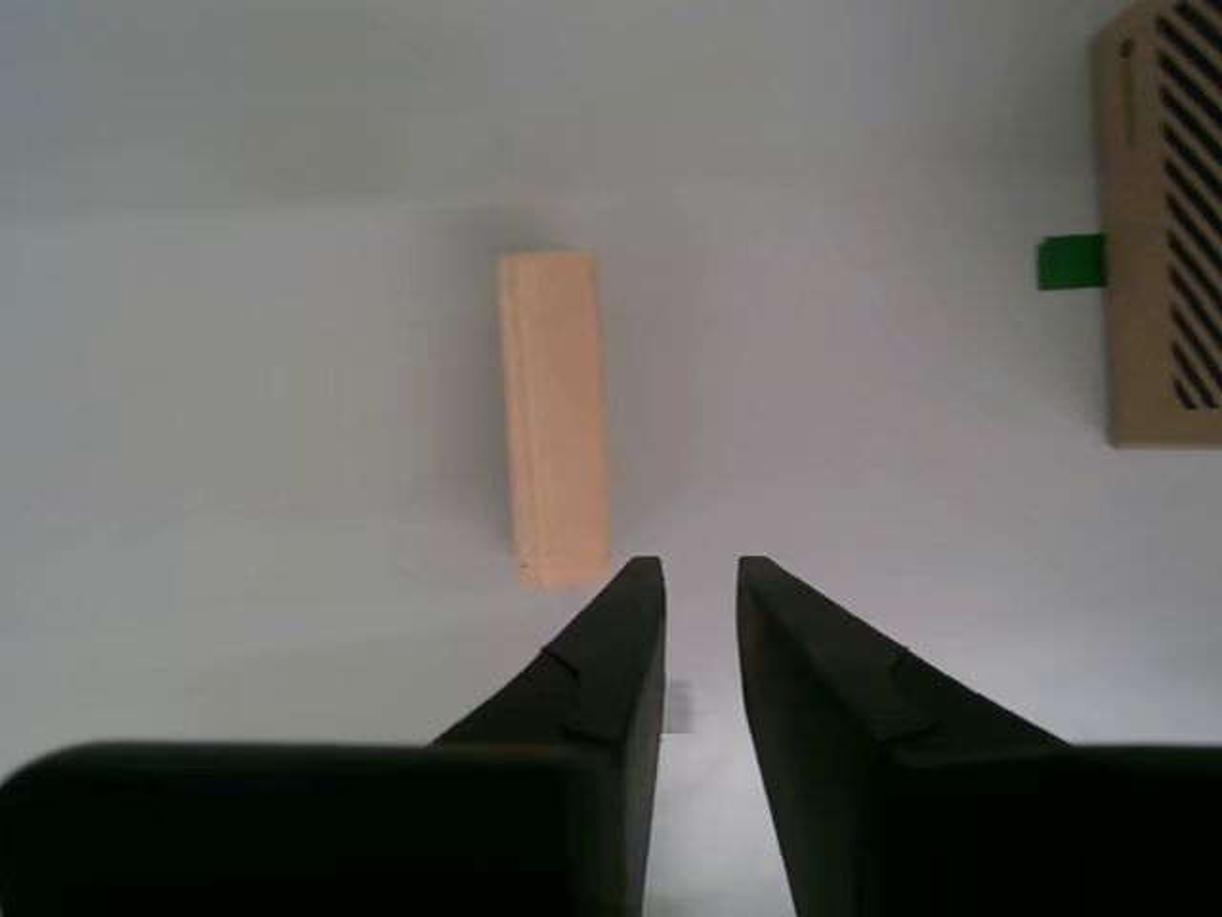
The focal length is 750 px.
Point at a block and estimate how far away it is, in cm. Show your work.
Location: (548, 287)
Edges: (546, 252), (566, 587)
Size in the image = sqrt((566 - 546)^2 + (587 - 252)^2) = 336 px
Real size ≈ 12.2 cm
Depth = focal length * real size / size in the image = 750 * 12.2 / 336 = 27.2 cm
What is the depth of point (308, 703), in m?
0.324
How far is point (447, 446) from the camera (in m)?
0.331
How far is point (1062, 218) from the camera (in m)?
0.349
